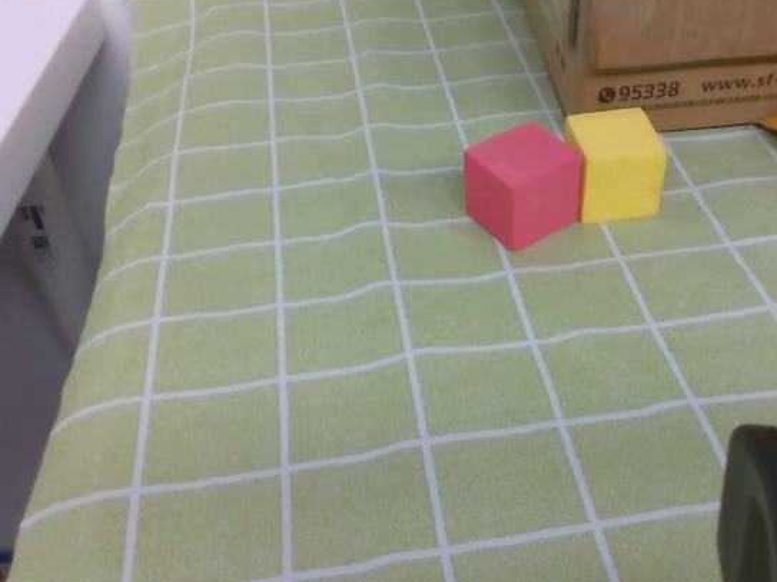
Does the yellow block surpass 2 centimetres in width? Yes.
